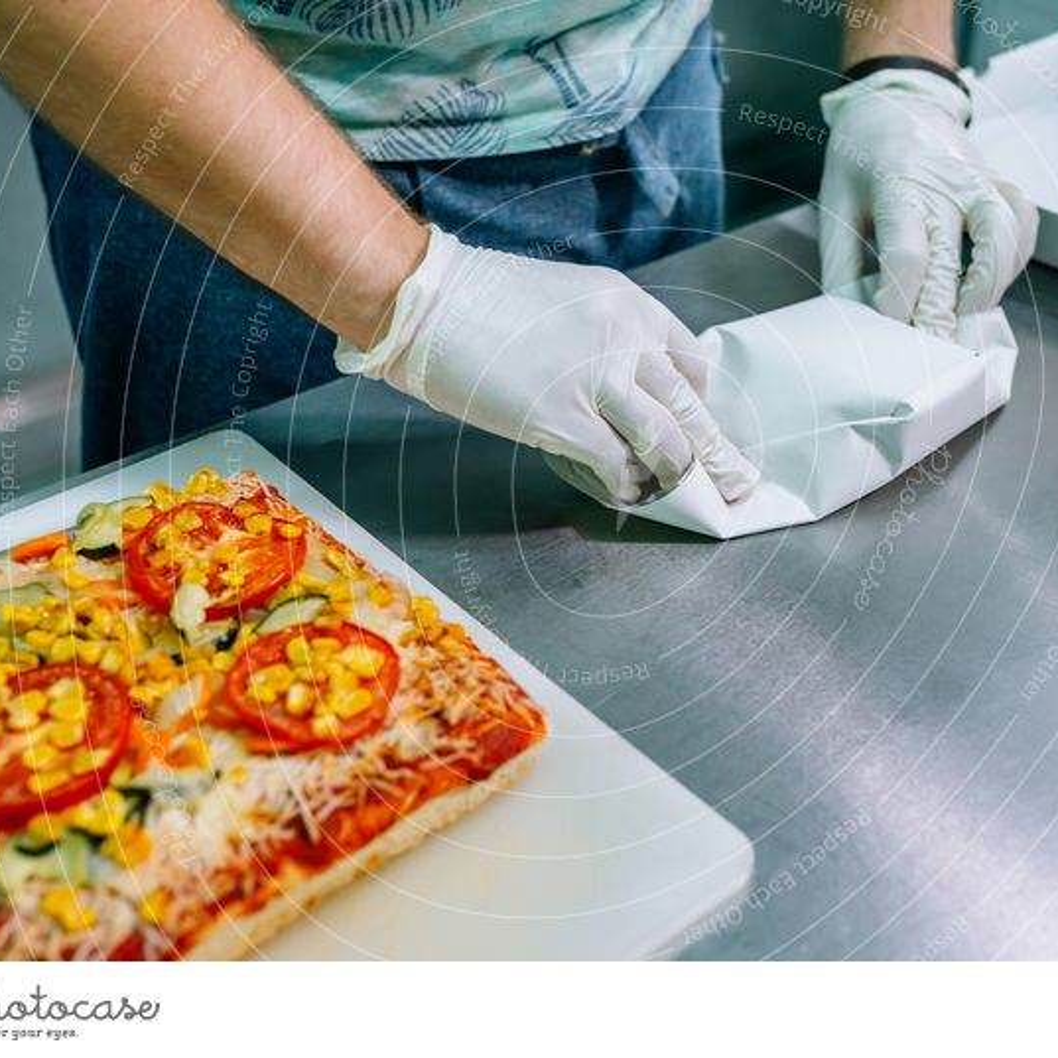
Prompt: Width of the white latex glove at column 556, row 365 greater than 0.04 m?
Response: yes

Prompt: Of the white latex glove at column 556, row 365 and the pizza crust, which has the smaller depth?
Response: the pizza crust

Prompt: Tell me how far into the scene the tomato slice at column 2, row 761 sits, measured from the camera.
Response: 0.666 m

